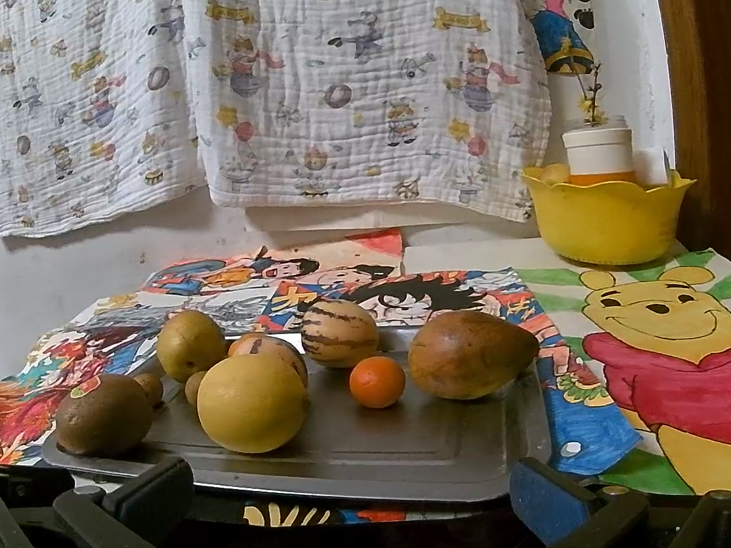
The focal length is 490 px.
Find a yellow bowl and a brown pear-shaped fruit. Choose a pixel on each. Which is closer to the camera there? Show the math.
Yellow bowl: at (609, 221), depth ≈ 44.4 cm
Brown pear-shaped fruit: at (464, 354), depth ≈ 26.6 cm
Comparison: 26.6 < 44.4
Closer to the camera: brown pear-shaped fruit
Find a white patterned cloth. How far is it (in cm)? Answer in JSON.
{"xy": [347, 49], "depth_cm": 55.9}
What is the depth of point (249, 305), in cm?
52.7
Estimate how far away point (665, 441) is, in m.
0.21
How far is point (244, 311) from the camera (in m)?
0.51
